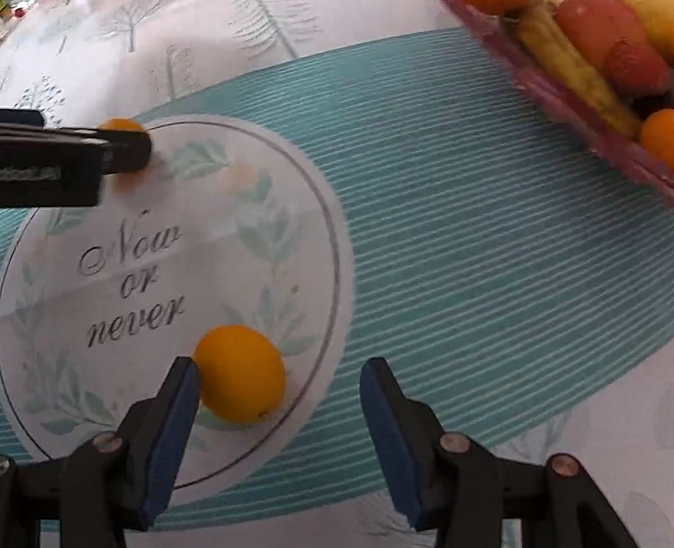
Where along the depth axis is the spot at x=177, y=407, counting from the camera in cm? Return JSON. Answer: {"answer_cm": 9.0}
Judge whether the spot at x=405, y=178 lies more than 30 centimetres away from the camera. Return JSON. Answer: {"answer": false}
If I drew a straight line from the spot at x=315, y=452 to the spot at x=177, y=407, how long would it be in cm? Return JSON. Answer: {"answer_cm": 6.4}
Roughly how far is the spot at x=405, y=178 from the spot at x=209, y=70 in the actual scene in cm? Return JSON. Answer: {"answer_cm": 14.8}
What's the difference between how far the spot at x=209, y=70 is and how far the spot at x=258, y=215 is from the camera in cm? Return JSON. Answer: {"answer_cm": 4.6}
